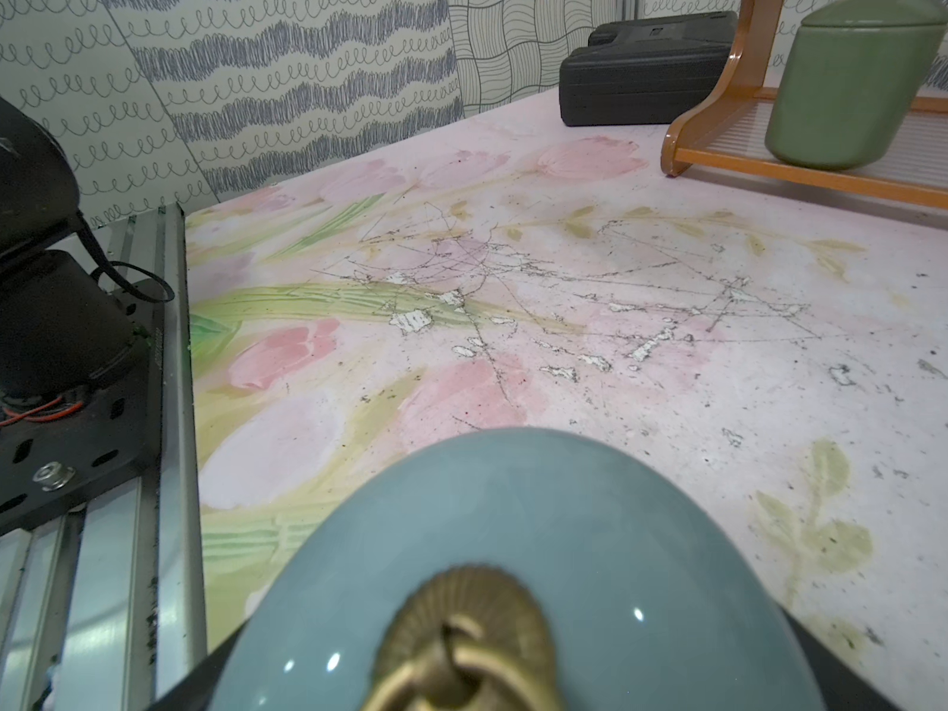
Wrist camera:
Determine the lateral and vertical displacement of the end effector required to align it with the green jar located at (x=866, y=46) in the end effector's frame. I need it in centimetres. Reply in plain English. In the tool frame, pointing the fingers straight at the green jar located at (x=866, y=46) calls for a shift of 20.3 cm right and 13.0 cm up.
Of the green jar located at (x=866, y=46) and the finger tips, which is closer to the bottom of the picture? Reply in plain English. The finger tips are nearer the bottom of the picture than the green jar located at (x=866, y=46).
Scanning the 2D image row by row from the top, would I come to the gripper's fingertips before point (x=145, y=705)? Yes.
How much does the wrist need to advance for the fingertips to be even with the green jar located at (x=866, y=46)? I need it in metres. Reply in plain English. The forward distance from the fingertips along the gripper's pointing direction to the green jar located at (x=866, y=46) is 0.216 m.
